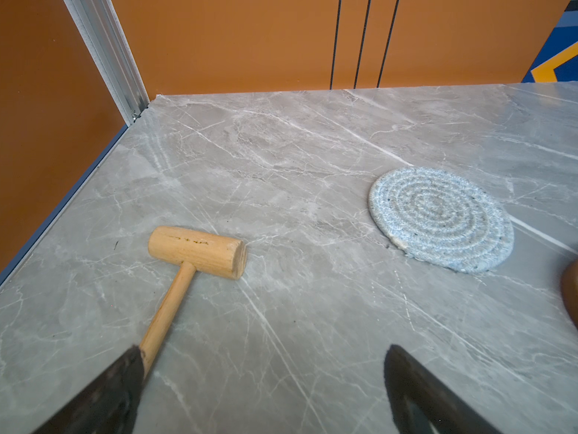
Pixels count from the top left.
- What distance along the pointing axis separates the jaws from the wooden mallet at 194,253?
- 9 cm.
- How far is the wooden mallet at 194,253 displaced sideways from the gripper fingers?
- Left 5 cm.
